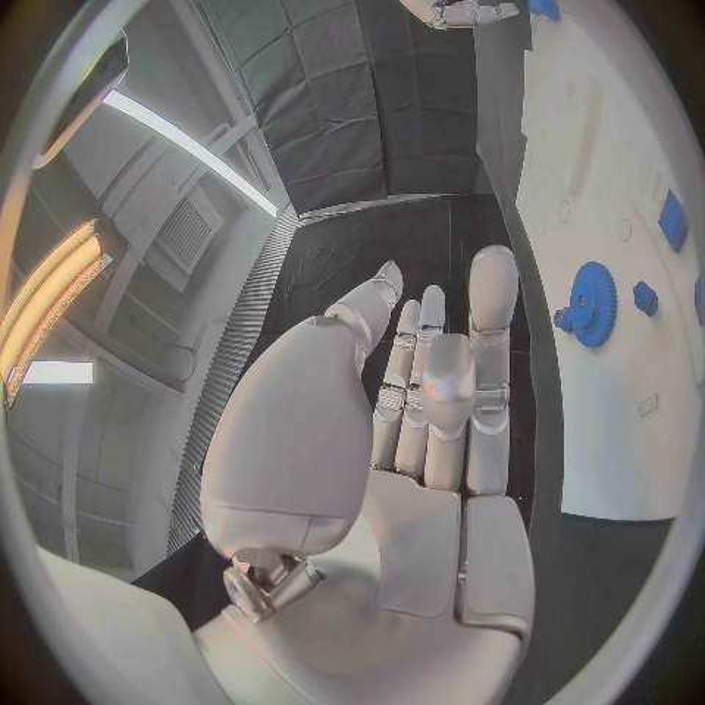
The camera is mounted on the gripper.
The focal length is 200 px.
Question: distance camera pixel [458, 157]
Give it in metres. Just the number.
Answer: 0.784

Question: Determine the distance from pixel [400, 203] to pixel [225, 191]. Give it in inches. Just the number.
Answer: 74.3

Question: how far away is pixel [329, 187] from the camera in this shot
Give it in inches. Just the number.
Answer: 44.8

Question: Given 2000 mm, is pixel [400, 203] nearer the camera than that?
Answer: yes

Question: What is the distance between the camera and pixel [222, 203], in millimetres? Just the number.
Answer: 1606

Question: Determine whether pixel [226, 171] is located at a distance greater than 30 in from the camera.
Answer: yes

